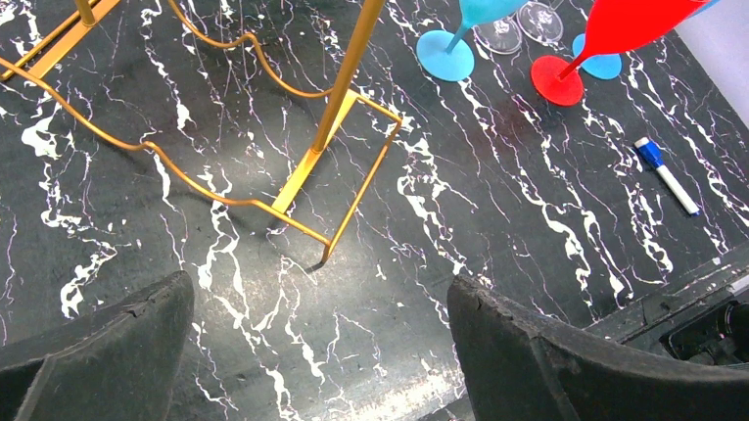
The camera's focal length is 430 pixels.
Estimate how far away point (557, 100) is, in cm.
52.4
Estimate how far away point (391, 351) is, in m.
0.38
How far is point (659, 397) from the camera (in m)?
0.06
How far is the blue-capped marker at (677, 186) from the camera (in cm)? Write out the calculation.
Physical size ≈ 11.3 cm
Opposite edges: (640, 139), (699, 213)
Size in pixels = √((699 − 640)² + (213 − 139)²) = 95 px
Distance = focal length × physical size / size in pixels = 430 × 11.3 / 95 = 51.1 cm
